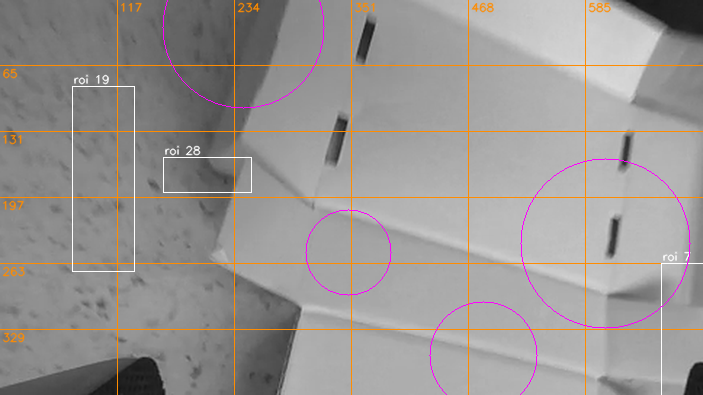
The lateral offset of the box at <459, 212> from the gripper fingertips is 0.015 m to the right.
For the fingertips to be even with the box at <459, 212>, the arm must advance 0.148 m.
